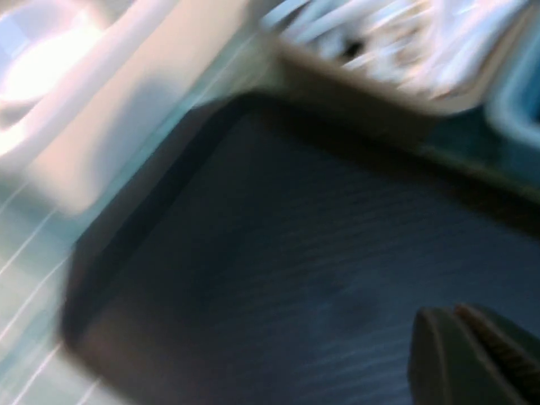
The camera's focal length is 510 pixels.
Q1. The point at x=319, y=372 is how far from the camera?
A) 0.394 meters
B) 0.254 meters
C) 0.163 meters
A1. A) 0.394 meters

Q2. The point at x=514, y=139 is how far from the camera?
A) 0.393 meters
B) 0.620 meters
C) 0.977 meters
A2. A) 0.393 meters

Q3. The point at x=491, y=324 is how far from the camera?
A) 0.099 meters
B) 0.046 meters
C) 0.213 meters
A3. A) 0.099 meters

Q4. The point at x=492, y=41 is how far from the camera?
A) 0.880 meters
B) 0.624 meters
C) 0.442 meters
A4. C) 0.442 meters

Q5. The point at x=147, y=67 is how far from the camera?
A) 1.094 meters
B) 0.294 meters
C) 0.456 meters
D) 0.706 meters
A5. C) 0.456 meters

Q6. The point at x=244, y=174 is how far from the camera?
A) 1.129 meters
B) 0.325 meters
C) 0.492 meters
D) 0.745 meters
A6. C) 0.492 meters

